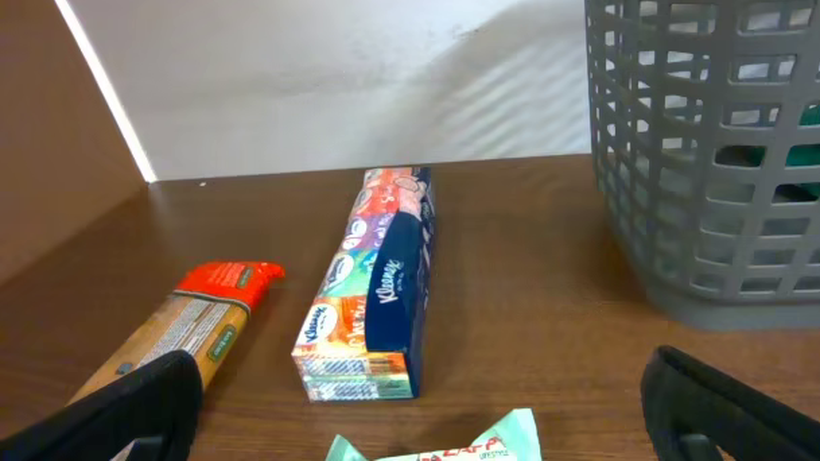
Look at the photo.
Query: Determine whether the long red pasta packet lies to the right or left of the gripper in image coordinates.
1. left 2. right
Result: 1. left
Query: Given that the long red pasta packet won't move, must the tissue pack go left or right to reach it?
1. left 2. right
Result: 1. left
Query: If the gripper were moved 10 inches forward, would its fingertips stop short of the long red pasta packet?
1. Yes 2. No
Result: 2. No
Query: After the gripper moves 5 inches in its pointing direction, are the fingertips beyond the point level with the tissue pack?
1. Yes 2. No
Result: 2. No
